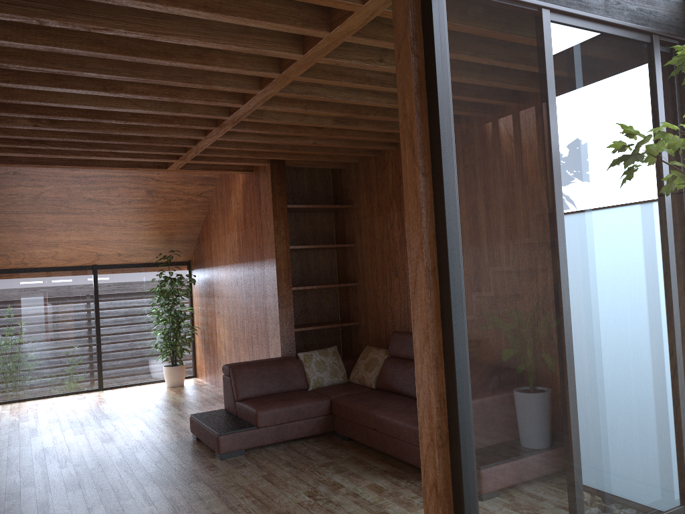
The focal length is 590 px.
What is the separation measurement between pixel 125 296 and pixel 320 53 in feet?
18.6

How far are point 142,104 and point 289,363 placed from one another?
2438 mm

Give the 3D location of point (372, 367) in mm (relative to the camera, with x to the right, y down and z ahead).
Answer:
(171, 883, 4883)

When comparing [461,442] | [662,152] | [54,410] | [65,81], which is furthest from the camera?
[54,410]

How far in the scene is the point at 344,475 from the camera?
146 inches

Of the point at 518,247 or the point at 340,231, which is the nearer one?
the point at 518,247

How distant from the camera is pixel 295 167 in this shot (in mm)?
5948

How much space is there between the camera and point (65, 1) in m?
2.31

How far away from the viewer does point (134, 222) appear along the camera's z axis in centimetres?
692

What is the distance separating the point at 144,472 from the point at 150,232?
3769mm

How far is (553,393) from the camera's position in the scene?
1.68 meters

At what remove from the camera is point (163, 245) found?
748cm

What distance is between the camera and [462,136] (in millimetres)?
1970

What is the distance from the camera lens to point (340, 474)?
3726 millimetres

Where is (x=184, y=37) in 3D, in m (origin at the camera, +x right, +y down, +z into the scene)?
(-0.71, -0.95, 2.53)

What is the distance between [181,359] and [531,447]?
6749mm

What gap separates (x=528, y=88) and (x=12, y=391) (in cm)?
712

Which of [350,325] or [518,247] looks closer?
[518,247]

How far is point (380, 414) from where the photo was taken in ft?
13.1

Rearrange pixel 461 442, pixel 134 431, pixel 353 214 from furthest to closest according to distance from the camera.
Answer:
pixel 353 214
pixel 134 431
pixel 461 442

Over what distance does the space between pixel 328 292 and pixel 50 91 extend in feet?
11.1

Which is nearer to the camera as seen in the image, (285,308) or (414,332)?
(414,332)

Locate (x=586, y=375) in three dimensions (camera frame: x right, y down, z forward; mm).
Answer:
(624, 307, 1577)
